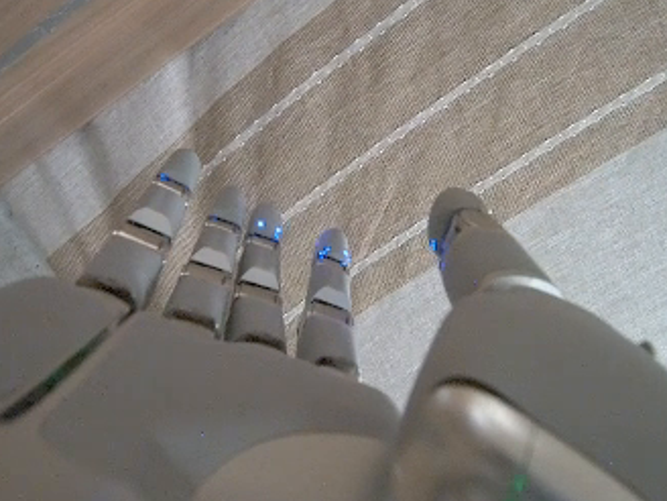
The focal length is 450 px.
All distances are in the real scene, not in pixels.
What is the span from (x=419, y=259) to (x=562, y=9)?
30.8 centimetres

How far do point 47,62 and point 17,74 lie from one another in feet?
0.08

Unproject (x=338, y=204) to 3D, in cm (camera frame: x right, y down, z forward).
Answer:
(0.5, -5.5, 58.1)

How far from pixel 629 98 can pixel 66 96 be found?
615 mm

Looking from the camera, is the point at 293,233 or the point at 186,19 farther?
the point at 293,233

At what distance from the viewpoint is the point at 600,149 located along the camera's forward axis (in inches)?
21.75

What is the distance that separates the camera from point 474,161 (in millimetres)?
560

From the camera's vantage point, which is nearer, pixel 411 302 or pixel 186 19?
pixel 186 19

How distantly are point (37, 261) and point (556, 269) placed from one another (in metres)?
0.70

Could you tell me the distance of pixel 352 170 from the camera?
0.57m

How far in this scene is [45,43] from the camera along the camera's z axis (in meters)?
0.31

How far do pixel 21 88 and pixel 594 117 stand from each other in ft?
1.94

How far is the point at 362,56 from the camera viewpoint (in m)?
0.53

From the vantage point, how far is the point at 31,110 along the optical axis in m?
0.41

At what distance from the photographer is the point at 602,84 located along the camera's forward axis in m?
0.53

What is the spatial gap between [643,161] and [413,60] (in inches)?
11.68

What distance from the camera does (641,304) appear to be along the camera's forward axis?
60.6 cm

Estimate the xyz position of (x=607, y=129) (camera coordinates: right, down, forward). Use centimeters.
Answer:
(32.0, -13.2, 54.6)

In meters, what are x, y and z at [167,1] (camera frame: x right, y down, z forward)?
(-0.142, -0.197, 0.374)

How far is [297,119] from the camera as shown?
0.55 metres
